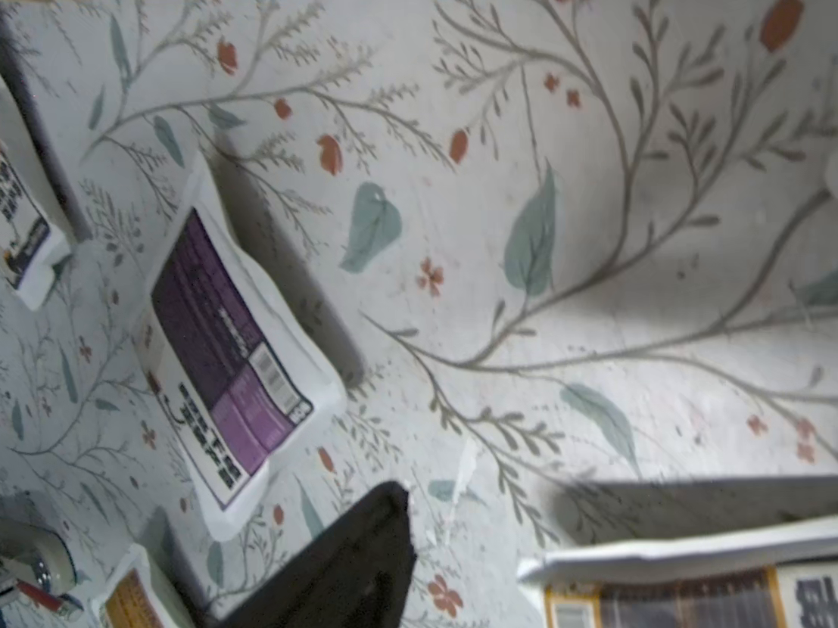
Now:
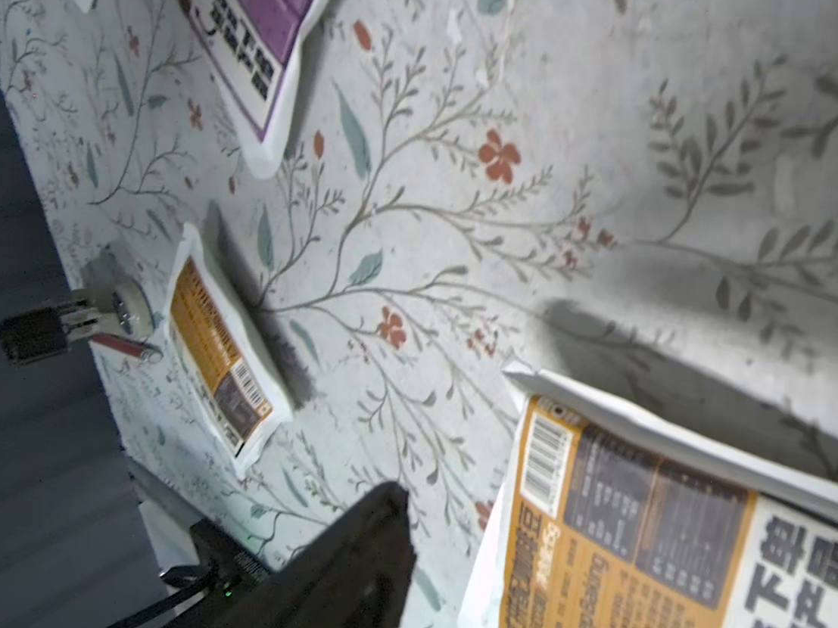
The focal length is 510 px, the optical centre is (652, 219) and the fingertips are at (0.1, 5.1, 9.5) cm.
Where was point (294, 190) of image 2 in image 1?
[251, 537]
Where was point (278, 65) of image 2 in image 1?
[245, 473]
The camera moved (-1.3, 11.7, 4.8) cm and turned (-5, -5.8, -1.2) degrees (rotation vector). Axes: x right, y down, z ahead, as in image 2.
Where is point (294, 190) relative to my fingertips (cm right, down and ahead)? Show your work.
Same point in image 1: (251, 537)
Lens distortion: small, but non-square pixels can throw off triangulation
Depth ≈ 20.1 cm
Right of the camera = (x - centre x) × depth / focal length = (294 - 652) × 20.1 / 510 = -14.1 cm
Down from the camera = (y - centre y) × depth / focal length = (190 - 219) × 20.1 / 510 = -1.1 cm
Offset = (right, down, depth) - fingertips = (-14.1, -1.1, 20.1) - (0.1, 5.1, 9.5) = (-14.2, -6.2, 10.6) cm
Would closing now pinch that exact spot? no
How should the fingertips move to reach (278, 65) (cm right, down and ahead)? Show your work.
Same point in image 1: (245, 473)
Lens distortion: small, but non-square pixels can throw off triangulation
Depth ≈ 16.6 cm
Right of the camera ≈ -12.2 cm
Down from the camera ≈ -4.7 cm
Offset = (right, down, depth) - fingertips = (-12.2, -4.7, 16.6) - (0.1, 5.1, 9.5) = (-12.3, -9.8, 7.1) cm
Would closing now pinch that exact spot? no
